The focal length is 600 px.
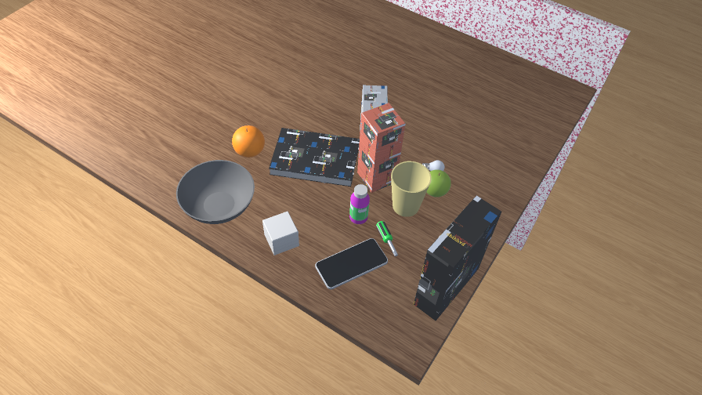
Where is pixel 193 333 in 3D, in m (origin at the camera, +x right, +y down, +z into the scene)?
(-0.567, 0.488, 2.148)

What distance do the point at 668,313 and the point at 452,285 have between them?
1.493 metres

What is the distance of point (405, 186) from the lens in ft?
4.708

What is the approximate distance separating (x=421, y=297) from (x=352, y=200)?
27.2 centimetres

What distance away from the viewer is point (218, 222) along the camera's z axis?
1.338 meters

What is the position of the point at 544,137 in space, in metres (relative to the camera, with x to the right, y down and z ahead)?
(0.516, -0.160, 1.593)

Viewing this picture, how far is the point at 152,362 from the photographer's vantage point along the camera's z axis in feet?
6.821

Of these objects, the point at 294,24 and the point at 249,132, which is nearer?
the point at 249,132

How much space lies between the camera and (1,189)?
8.202 feet

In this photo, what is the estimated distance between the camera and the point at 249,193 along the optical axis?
1407 millimetres

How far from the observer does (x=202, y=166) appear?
1423 mm

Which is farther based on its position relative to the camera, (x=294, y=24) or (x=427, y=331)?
(x=294, y=24)

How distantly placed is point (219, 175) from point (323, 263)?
346 millimetres

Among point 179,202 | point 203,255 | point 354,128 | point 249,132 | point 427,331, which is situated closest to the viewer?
point 427,331

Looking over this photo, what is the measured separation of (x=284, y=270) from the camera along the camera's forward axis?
1324 mm

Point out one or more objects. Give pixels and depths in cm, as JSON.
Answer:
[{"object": "book", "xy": [315, 157], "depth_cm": 149.3}, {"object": "cup", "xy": [409, 181], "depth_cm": 142.1}, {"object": "bottle", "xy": [360, 204], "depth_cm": 134.5}, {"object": "block", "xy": [280, 233], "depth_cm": 131.0}]

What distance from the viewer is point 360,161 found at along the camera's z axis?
4.750 ft

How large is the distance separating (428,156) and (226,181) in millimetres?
514
